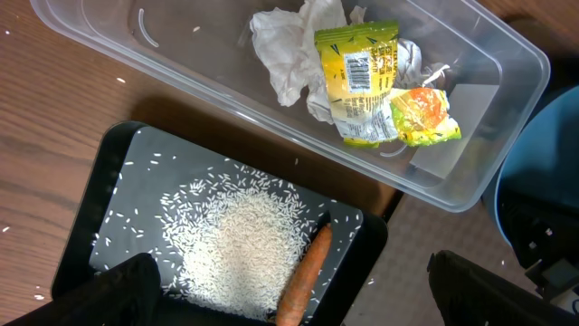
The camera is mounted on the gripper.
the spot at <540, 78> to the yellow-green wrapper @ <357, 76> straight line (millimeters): 134
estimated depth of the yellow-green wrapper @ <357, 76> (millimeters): 217
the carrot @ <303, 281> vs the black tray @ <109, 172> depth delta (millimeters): 47
